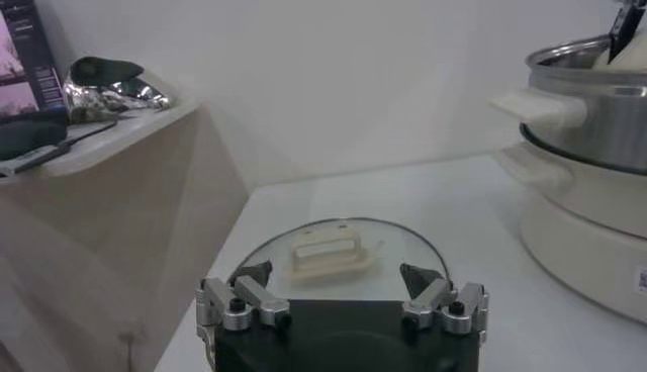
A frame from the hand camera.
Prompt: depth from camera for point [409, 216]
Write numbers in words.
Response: five hundred eighteen millimetres

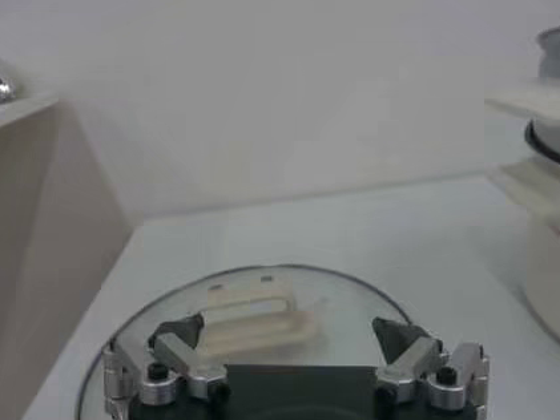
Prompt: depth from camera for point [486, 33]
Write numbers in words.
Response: five hundred seventy-nine millimetres

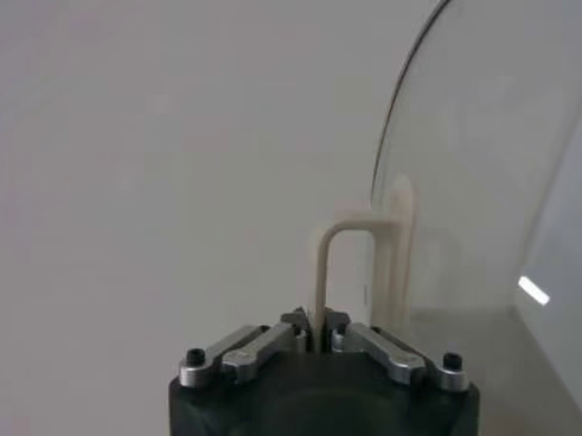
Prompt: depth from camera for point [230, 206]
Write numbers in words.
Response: five hundred eighty-one millimetres

